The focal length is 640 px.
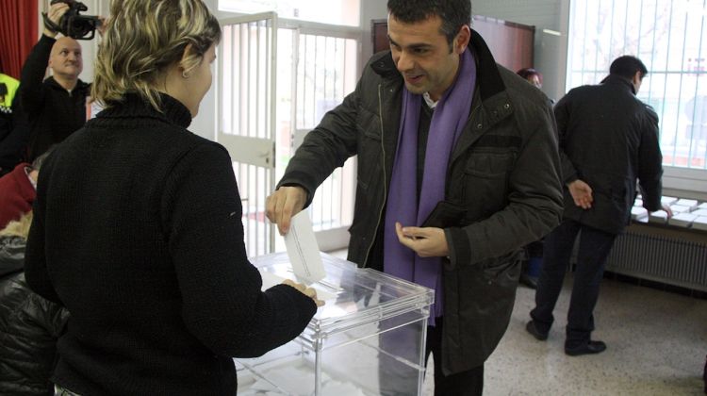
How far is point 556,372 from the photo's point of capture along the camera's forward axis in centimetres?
322

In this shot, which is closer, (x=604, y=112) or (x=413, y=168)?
(x=413, y=168)

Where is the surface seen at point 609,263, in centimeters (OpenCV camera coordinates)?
(194, 50, 486)

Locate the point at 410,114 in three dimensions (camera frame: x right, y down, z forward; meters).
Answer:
(0.15, -0.22, 1.67)

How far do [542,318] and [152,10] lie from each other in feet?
10.4

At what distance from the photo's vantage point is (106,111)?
3.22 ft

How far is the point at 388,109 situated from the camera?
5.55 ft

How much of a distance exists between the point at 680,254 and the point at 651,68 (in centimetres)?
135

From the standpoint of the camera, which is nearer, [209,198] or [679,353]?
[209,198]

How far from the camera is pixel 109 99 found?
960 mm

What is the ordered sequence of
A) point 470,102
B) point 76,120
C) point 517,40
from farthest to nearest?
point 517,40
point 76,120
point 470,102

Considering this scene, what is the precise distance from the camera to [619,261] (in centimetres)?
481

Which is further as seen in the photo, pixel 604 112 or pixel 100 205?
pixel 604 112

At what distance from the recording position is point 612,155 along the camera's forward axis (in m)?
3.33

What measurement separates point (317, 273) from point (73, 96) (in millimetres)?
2400

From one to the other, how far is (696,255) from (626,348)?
1.33 meters

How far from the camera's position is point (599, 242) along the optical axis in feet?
11.1

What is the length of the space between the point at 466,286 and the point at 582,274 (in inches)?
80.9

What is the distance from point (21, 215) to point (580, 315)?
272 cm

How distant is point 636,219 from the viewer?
4.02 metres

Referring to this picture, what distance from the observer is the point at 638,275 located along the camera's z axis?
187 inches

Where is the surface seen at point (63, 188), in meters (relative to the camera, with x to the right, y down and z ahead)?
(-0.43, -0.01, 0.96)

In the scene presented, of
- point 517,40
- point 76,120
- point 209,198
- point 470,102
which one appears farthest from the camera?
point 517,40
